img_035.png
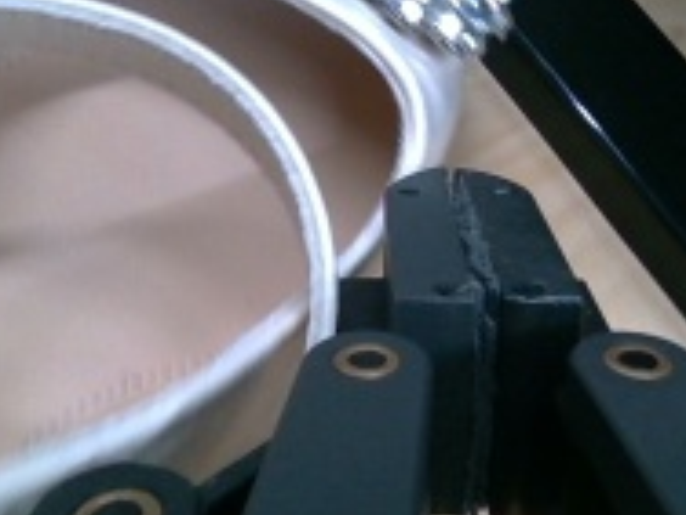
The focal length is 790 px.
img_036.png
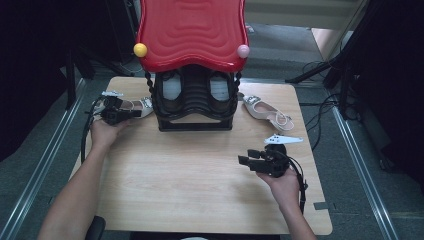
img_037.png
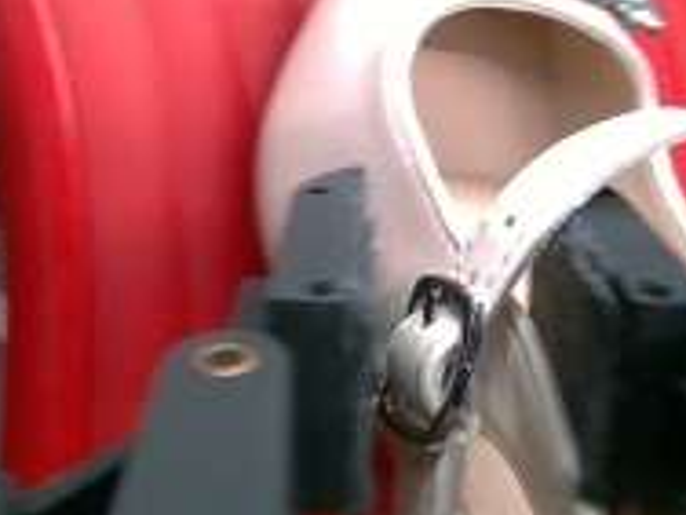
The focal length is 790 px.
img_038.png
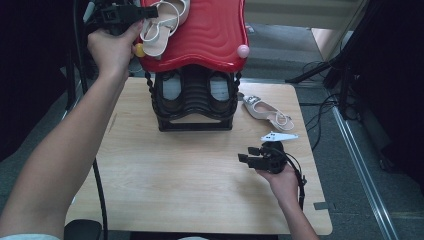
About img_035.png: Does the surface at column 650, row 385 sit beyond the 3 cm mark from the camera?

Yes

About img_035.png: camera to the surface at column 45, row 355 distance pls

Roughly 12.6 cm

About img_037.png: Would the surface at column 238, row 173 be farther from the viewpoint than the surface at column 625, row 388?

Yes

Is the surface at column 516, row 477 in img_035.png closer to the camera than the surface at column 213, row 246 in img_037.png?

Yes

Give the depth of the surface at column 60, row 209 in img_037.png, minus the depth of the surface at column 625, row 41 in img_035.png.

-4.2 cm

